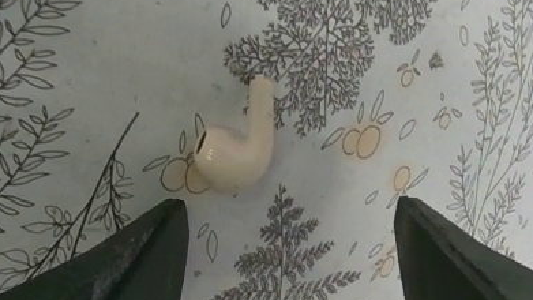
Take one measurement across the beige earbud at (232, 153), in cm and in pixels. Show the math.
Actual size ≈ 2.7 cm
Edge pixels: (206, 182), (273, 110)
Size in pixels = sqrt((273 - 206)^2 + (182 - 110)^2) = 98 px
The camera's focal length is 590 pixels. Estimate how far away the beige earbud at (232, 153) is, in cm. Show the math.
Distance from the camera = focal length * actual size / size in pixels = 590 * 2.7 / 98 = 16.3 cm
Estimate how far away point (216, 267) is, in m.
0.17
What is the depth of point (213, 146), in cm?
15.3
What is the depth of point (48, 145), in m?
0.13
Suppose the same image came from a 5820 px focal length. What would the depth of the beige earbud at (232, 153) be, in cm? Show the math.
Distance from the camera = focal length * actual size / size in pixels = 5820 * 2.7 / 98 = 160.3 cm
